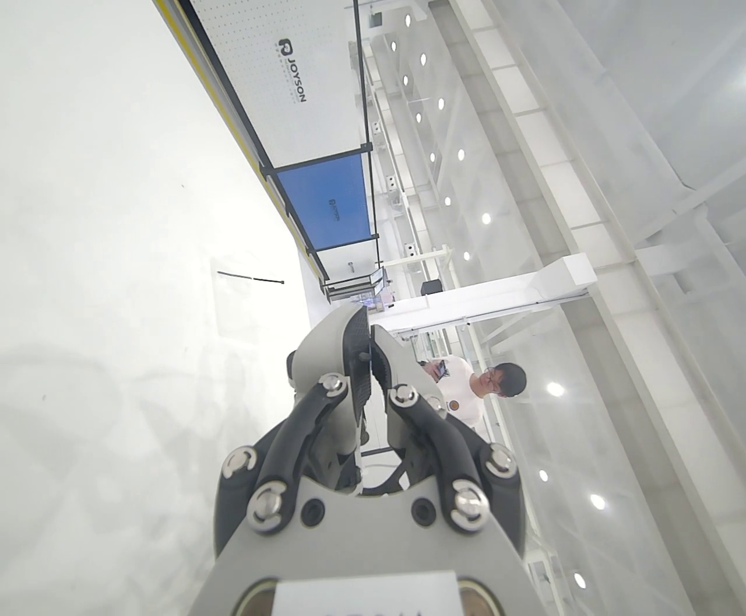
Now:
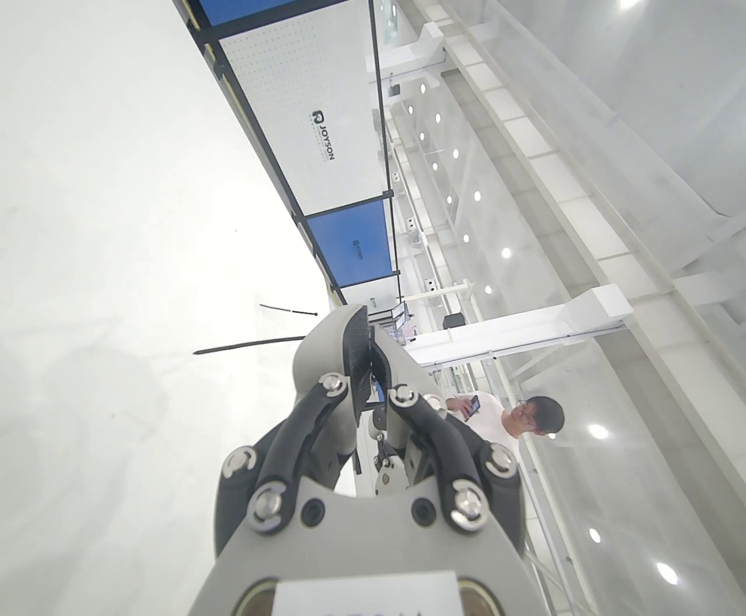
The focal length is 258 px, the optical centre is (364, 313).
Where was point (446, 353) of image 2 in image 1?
[423, 319]
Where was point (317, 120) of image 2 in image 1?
[284, 51]
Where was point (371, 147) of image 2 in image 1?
[348, 90]
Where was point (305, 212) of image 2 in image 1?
[275, 164]
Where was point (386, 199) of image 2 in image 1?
[364, 153]
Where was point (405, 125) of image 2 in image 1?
[387, 64]
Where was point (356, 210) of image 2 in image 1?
[332, 164]
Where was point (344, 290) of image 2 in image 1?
[320, 254]
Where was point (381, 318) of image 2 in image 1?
[359, 284]
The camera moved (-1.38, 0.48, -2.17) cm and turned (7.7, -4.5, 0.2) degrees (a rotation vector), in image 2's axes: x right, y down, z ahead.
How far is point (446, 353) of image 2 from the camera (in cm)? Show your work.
In image 1: (423, 319)
Lens distortion: small
Corrected for the turn = (423, 319) rotated by (-7.7, 4.5, -0.2) degrees = (446, 354)
Disparity in y = 354 − 353 = 1 px, too small to triangulate
Depth by eye ≈ 339.0 cm
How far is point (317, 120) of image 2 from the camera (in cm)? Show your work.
In image 1: (284, 51)
Lens distortion: small
Corrected for the turn = (284, 51) rotated by (-7.7, 4.5, -0.2) degrees = (313, 118)
Disparity in x = 313 − 317 = -4 px, too small to triangulate
Depth by eye ≈ 163.4 cm
